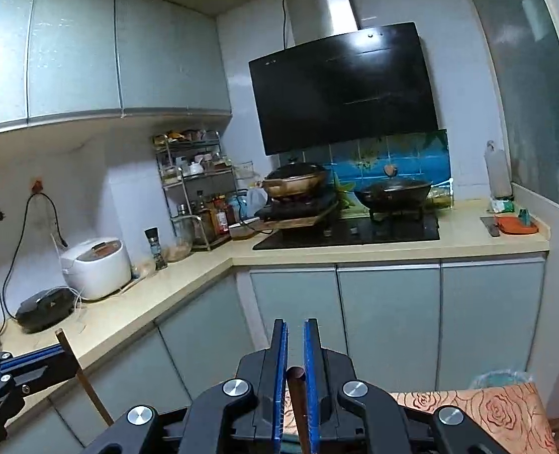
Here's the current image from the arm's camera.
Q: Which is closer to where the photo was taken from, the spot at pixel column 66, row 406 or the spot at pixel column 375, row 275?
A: the spot at pixel column 66, row 406
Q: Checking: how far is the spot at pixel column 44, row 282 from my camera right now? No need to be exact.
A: 1050 mm
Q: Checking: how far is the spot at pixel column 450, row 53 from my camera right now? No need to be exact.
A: 1103 mm
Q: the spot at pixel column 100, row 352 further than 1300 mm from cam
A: nope
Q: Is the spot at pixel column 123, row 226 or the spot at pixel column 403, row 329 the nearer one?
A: the spot at pixel column 403, row 329
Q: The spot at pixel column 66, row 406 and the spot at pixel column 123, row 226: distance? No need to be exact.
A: 817 mm
